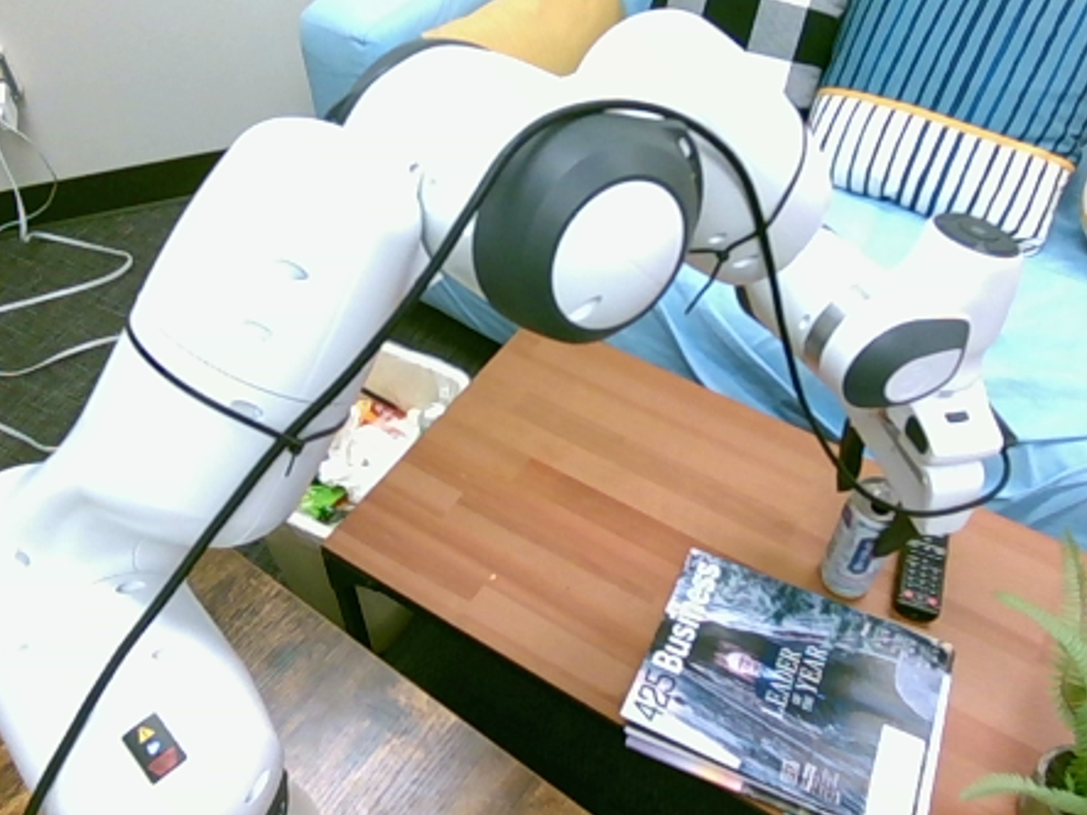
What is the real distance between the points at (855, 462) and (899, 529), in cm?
9.9
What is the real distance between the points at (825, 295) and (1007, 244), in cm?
13.5
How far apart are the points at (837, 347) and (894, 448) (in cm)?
19.1
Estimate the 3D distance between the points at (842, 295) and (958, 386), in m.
0.146
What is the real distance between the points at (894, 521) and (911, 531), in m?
0.020
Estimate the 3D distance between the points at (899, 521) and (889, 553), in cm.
5.8
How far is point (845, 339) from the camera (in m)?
0.714
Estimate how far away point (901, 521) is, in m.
0.872
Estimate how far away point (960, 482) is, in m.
0.788
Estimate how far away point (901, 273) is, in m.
0.720
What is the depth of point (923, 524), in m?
0.819
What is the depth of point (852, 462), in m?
0.962
